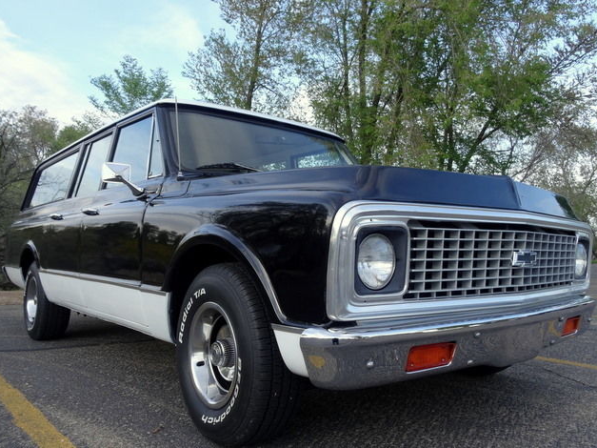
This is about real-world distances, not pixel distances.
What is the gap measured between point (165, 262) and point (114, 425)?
86cm

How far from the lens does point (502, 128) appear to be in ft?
48.9

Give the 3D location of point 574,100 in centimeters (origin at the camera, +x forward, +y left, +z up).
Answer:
(1499, -826, 369)

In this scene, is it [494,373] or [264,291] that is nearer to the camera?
[264,291]

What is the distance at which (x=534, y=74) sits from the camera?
42.0ft

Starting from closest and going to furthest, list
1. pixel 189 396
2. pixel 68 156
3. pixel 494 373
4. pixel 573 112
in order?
pixel 189 396 → pixel 494 373 → pixel 68 156 → pixel 573 112

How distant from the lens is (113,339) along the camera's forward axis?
189 inches

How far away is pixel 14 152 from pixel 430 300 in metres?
20.9

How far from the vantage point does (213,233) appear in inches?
92.3

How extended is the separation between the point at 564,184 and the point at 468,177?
41.9m

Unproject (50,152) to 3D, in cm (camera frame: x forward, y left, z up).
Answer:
(3941, 1936, 562)

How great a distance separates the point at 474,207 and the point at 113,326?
178 inches

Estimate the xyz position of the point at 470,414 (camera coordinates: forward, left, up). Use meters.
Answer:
(2.72, -0.93, -1.03)

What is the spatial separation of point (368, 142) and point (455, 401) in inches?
465

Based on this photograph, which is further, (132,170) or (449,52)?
(449,52)

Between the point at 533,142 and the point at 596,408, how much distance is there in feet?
58.7

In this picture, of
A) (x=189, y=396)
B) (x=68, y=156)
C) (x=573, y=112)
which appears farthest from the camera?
(x=573, y=112)

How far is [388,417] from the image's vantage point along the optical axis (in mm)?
2654

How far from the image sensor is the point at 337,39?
15229mm

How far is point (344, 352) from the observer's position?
5.82 feet

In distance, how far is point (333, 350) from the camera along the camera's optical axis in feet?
5.82

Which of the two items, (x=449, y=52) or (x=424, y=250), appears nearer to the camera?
(x=424, y=250)

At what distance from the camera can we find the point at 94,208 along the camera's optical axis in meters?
3.70
